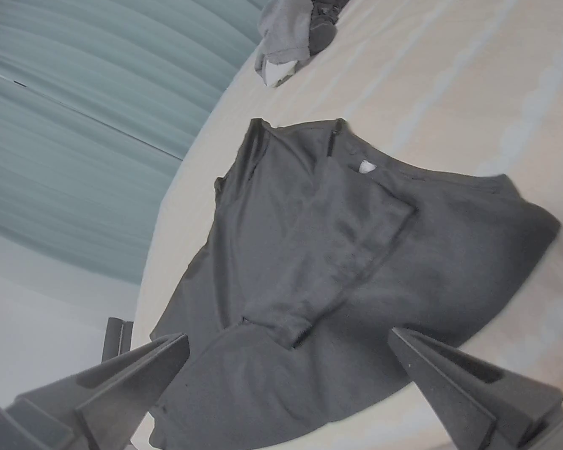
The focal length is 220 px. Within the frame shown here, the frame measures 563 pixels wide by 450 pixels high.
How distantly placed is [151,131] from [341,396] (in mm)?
1825

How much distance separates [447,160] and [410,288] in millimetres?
85

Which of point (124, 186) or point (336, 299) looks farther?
point (124, 186)

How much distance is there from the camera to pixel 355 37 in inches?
10.00

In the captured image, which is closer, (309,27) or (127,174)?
(309,27)

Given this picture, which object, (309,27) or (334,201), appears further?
(309,27)

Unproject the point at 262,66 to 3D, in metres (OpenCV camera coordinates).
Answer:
(-0.044, -0.373, 0.448)

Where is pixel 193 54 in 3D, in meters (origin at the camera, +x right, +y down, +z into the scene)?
(-0.584, -1.136, 1.178)

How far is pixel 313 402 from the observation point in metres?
0.124

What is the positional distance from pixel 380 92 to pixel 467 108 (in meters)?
0.093

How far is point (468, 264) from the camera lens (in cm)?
8.6

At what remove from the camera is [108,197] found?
1.620 metres

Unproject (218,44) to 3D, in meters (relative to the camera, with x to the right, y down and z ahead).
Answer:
(-0.419, -1.208, 1.184)

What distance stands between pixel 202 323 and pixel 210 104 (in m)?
1.567

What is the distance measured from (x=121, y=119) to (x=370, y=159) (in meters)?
1.801

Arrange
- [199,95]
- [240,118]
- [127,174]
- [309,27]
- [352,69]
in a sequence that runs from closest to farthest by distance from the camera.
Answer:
[352,69] → [309,27] → [240,118] → [199,95] → [127,174]

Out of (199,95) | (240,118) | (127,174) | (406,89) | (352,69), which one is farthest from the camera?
(127,174)

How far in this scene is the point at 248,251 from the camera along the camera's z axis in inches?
10.30

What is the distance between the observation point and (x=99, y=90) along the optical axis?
1.089m

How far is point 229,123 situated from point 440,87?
23.78 inches

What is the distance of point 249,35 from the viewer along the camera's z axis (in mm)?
1199

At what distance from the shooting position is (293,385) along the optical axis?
0.139 meters

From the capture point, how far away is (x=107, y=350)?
4.924 ft
